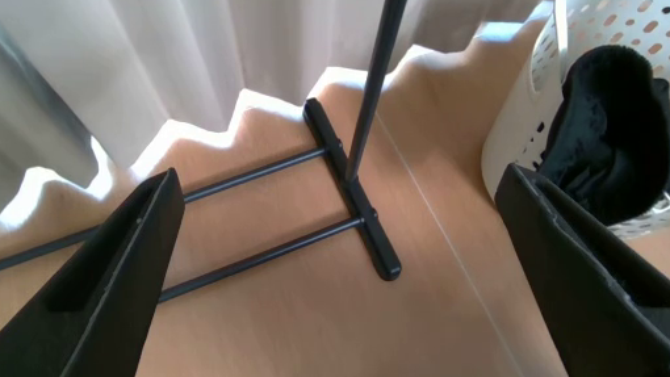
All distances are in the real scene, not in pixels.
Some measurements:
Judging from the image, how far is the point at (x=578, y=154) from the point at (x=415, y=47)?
Looks like 60.2 centimeters.
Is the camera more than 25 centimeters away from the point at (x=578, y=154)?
yes
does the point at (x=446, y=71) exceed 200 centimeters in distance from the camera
no
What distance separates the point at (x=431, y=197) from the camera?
The camera is 89.8 centimeters from the point at (x=431, y=197).
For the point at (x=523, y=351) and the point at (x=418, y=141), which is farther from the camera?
Farther: the point at (x=418, y=141)
